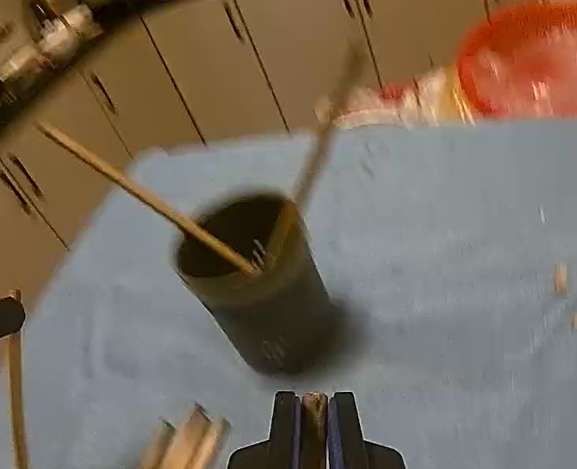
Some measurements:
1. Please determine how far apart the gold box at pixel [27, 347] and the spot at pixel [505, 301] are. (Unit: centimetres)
No gold box in this image.
